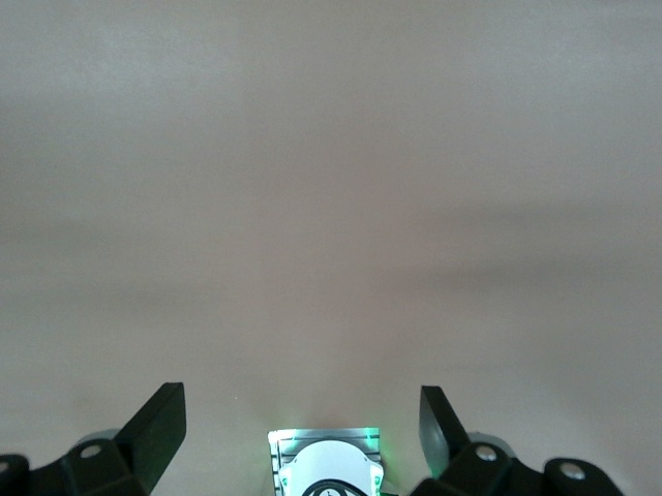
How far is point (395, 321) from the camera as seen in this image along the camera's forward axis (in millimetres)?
635

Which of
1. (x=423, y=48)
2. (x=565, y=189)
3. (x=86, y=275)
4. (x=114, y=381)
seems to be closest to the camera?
(x=423, y=48)

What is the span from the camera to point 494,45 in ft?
1.678

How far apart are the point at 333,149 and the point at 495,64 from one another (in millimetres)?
238

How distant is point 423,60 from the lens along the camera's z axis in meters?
0.517

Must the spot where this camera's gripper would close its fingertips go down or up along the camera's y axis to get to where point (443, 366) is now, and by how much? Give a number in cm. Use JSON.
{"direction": "down", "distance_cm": 13.3}

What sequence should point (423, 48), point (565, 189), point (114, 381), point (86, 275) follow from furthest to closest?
1. point (114, 381)
2. point (86, 275)
3. point (565, 189)
4. point (423, 48)

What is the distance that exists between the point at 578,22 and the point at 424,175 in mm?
266

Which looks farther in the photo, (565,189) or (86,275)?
(86,275)

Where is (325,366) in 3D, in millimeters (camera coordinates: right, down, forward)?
(-14, 193, 661)

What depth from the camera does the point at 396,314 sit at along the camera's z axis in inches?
24.84

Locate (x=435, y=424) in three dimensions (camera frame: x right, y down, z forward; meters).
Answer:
(0.032, 0.054, 0.124)

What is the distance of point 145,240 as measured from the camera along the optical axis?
594mm

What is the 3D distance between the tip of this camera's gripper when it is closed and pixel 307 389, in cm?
54.2

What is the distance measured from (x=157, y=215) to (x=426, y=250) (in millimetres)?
399

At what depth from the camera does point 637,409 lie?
2.247 ft

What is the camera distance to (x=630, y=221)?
0.582m

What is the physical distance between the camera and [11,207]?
1.899 ft

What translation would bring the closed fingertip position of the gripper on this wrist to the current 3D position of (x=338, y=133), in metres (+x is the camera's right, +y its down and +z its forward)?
(0.018, -0.218, 0.383)

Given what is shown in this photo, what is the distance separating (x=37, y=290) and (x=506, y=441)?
824 mm

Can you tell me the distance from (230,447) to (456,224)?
1.814ft

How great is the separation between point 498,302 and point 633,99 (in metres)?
0.331

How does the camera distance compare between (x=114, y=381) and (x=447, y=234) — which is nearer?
(x=447, y=234)

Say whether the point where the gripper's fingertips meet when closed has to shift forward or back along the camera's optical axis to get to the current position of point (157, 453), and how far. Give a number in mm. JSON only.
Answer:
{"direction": "back", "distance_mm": 37}

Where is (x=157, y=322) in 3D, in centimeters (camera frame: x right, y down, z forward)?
(-28.1, 11.7, 63.7)

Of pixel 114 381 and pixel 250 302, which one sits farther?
pixel 114 381

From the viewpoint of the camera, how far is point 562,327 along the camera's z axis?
637 mm
